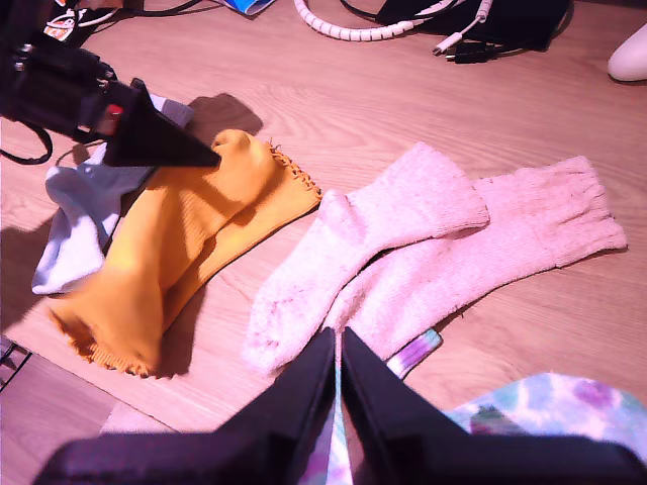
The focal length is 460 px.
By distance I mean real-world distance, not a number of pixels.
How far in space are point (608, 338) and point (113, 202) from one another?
0.413m

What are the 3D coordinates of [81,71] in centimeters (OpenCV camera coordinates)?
(-15.2, -10.6, 28.1)

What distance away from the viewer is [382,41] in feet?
1.610

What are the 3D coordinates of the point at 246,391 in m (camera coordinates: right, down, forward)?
(-0.059, 0.102, 0.319)

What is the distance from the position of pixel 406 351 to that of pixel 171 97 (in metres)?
0.378

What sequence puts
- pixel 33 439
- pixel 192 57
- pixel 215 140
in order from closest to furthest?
pixel 215 140 → pixel 192 57 → pixel 33 439

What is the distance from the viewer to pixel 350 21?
0.518m

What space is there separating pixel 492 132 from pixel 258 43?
11.34 inches

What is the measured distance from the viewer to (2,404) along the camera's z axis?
1266 mm

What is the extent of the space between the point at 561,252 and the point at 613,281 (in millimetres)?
39

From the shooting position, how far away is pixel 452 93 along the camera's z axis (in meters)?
0.434

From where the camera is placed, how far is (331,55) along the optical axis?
494mm

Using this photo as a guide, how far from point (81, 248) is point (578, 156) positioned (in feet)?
1.334

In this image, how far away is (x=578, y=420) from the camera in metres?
0.257

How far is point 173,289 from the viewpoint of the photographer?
1.189 feet

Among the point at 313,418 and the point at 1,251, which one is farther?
the point at 1,251

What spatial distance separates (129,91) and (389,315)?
22.3cm

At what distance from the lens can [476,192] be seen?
346 millimetres

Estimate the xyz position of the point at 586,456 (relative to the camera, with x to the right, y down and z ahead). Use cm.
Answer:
(3.0, 2.5, 5.3)

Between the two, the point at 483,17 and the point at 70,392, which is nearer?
the point at 483,17

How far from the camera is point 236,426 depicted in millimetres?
78

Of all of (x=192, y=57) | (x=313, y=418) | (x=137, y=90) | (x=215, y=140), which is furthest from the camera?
(x=192, y=57)

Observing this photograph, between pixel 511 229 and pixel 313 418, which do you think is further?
pixel 511 229
